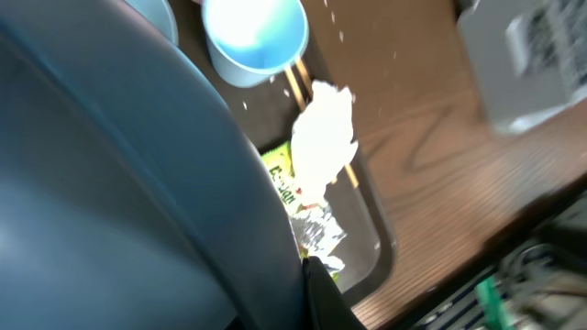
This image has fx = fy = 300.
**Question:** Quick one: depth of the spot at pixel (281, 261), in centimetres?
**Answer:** 6.7 centimetres

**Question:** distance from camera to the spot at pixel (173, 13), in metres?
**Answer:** 0.275 metres

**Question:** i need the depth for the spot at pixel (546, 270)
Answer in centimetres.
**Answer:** 38.2 centimetres

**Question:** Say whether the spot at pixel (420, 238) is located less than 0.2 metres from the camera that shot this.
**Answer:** no

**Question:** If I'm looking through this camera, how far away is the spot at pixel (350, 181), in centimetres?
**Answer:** 33.3 centimetres

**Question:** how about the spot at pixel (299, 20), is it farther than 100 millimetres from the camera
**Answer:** yes

